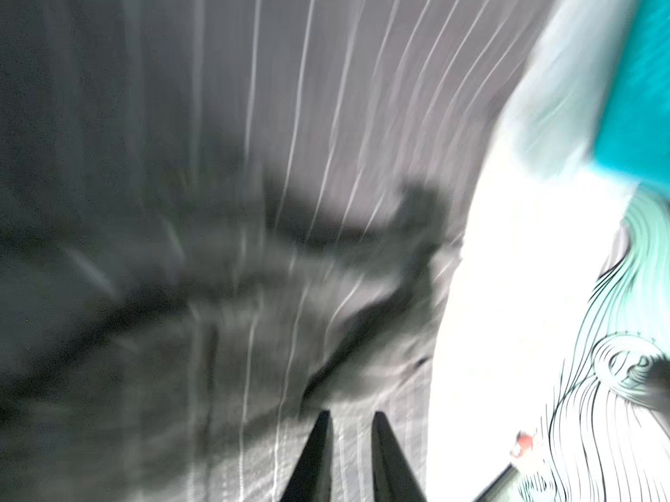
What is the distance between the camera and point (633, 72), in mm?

229 millimetres.

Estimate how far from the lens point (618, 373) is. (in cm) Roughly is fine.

49 centimetres.

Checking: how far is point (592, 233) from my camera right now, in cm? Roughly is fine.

37 centimetres.

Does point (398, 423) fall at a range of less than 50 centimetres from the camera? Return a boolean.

True

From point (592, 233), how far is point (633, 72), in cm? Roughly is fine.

21 centimetres.

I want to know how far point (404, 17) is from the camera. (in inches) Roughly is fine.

4 inches.

